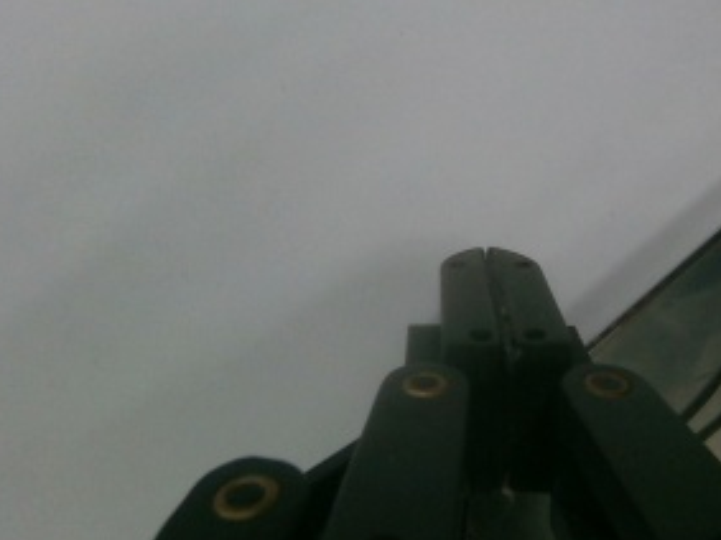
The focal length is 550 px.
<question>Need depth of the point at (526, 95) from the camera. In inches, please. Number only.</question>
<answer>5.2</answer>
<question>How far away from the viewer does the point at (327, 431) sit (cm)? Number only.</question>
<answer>10.7</answer>
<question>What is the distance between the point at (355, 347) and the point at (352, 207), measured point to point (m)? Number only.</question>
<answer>0.031</answer>
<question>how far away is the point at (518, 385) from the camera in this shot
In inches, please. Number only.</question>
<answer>2.9</answer>
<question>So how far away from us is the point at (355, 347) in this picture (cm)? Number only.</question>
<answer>11.2</answer>
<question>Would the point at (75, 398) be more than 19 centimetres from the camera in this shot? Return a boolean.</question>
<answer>False</answer>
